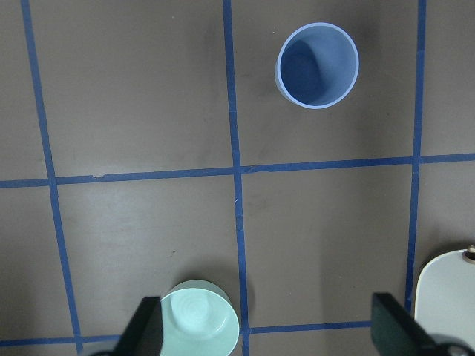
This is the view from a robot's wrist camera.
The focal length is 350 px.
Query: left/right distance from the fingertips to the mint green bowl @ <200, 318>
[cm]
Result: Left 6.8 cm
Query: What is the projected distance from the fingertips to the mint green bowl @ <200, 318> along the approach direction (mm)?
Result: About 315 mm
